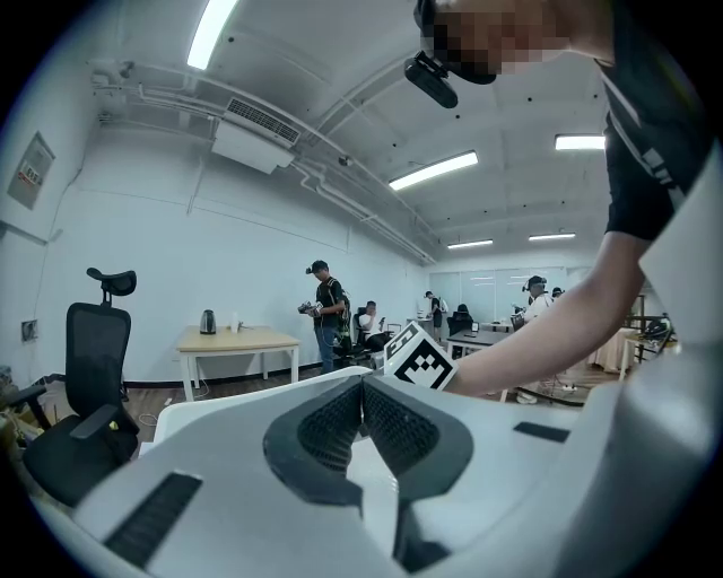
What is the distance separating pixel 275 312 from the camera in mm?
2305

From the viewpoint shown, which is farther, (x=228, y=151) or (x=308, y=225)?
(x=308, y=225)

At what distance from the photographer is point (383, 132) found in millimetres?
2004

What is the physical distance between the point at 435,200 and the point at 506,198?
1.77 metres

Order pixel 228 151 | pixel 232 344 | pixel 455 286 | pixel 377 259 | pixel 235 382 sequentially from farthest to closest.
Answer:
1. pixel 455 286
2. pixel 377 259
3. pixel 235 382
4. pixel 228 151
5. pixel 232 344

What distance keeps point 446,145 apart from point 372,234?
2419 millimetres

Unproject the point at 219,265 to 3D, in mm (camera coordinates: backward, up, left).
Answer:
(-1754, 297, 1735)

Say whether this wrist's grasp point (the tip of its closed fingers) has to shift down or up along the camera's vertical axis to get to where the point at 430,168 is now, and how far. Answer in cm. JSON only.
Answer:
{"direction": "up", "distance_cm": 156.4}

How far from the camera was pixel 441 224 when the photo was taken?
15.460ft

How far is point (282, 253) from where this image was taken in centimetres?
239.7

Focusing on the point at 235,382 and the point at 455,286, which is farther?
the point at 455,286

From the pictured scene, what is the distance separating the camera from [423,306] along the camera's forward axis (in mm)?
5738

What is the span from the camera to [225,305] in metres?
1.81

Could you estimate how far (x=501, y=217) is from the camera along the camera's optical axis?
3610 millimetres

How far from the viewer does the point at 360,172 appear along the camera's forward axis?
2.76 metres

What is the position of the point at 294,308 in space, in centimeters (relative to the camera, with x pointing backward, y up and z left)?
(-253.5, -29.5, 101.9)

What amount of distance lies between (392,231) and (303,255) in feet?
6.56

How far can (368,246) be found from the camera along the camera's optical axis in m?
3.87

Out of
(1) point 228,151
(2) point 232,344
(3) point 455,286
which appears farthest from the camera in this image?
(3) point 455,286

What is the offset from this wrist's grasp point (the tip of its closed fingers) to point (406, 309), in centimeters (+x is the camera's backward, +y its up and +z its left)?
(-502.8, -56.9, -140.9)

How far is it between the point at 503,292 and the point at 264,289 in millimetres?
5942

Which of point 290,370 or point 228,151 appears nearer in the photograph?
point 228,151

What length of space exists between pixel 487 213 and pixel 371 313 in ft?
13.68

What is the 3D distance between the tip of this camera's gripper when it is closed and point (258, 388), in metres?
2.52

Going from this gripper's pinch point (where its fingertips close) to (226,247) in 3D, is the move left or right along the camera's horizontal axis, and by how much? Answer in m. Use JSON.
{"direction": "left", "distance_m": 1.699}

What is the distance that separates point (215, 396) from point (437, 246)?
22.652ft

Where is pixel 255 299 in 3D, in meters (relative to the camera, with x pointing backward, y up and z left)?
(-2.108, -0.136, 1.415)
